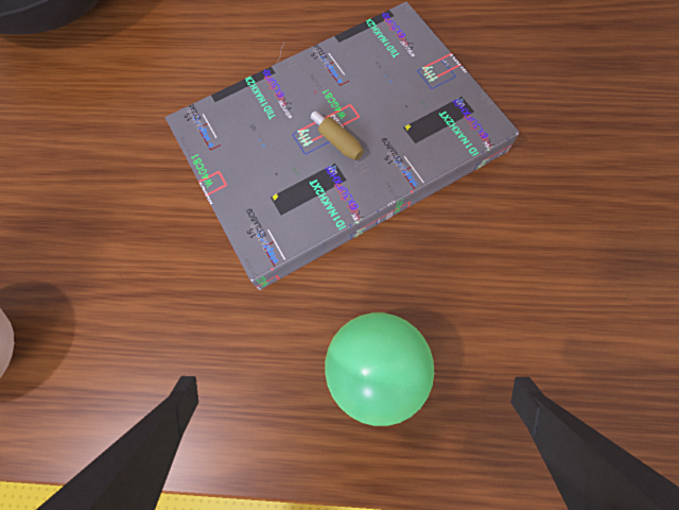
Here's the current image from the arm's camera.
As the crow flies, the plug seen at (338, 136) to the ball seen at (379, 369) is 5.3 inches.
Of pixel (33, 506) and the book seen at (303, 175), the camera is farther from pixel (33, 506).
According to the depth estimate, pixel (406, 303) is 9.3 inches from the camera.
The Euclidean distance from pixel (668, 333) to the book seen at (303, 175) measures 9.0 inches.
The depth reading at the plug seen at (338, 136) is 9.3 inches.
